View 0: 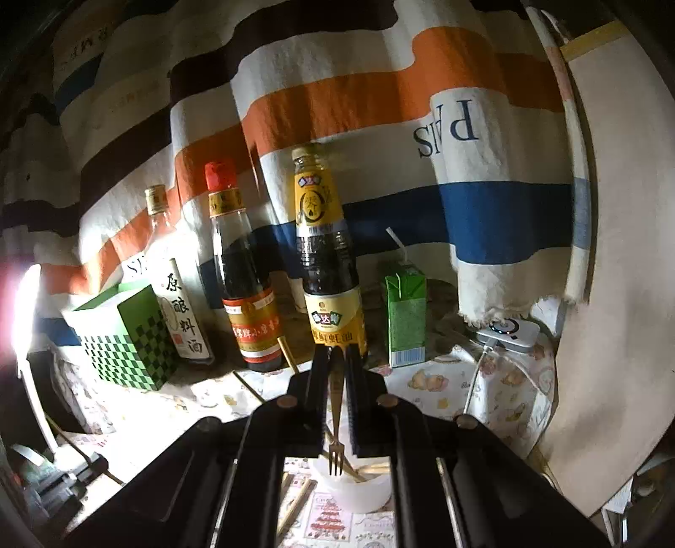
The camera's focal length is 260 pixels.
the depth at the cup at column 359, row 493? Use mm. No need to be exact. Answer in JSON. {"value_mm": 194}
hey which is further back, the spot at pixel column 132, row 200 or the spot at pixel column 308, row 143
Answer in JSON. {"value": "spot at pixel column 132, row 200"}
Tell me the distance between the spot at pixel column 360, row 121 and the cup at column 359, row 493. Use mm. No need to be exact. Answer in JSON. {"value_mm": 380}
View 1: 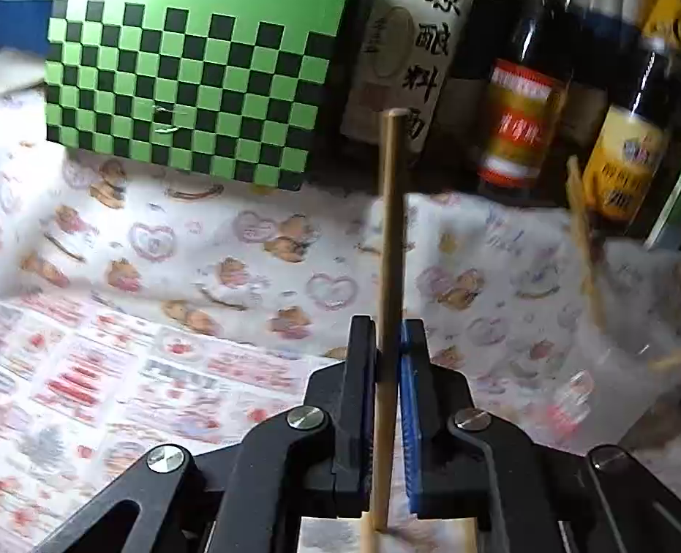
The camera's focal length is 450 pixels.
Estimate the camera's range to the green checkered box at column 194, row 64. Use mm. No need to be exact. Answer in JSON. {"value_mm": 213}
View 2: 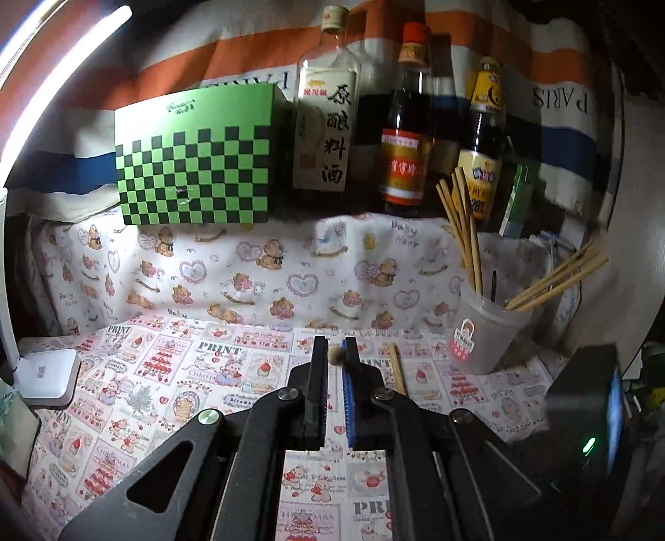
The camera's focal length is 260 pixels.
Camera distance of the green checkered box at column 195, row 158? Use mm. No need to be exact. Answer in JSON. {"value_mm": 191}
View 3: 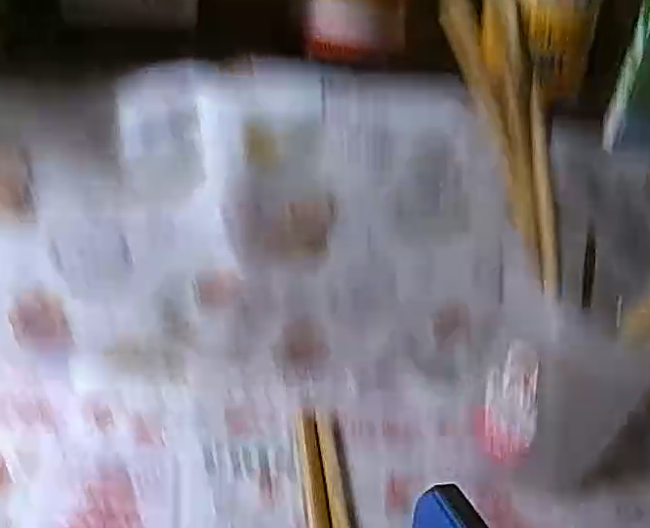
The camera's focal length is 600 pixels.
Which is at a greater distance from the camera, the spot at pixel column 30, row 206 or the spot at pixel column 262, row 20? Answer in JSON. {"value": "spot at pixel column 262, row 20"}
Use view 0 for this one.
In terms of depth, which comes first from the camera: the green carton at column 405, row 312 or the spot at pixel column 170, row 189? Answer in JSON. {"value": "green carton at column 405, row 312"}
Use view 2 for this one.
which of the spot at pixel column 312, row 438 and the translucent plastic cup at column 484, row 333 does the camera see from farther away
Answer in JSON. {"value": "translucent plastic cup at column 484, row 333"}
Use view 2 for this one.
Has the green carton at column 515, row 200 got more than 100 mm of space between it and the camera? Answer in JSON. {"value": true}
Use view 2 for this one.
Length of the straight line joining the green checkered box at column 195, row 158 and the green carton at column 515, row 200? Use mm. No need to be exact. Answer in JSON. {"value_mm": 388}
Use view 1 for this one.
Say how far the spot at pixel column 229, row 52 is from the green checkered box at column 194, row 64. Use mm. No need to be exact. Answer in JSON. {"value_mm": 21}
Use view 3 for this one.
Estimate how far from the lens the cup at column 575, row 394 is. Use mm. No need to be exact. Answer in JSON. {"value_mm": 238}
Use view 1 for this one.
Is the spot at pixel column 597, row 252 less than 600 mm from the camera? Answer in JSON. {"value": true}
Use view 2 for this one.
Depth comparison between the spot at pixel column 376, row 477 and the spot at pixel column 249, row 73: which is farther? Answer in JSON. {"value": "spot at pixel column 249, row 73"}
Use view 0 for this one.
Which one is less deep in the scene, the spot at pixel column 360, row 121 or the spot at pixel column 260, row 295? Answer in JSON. {"value": "spot at pixel column 360, row 121"}
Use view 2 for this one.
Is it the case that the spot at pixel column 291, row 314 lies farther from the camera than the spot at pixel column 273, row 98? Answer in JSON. {"value": true}
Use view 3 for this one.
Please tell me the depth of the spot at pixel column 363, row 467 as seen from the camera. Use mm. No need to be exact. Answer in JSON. {"value_mm": 272}
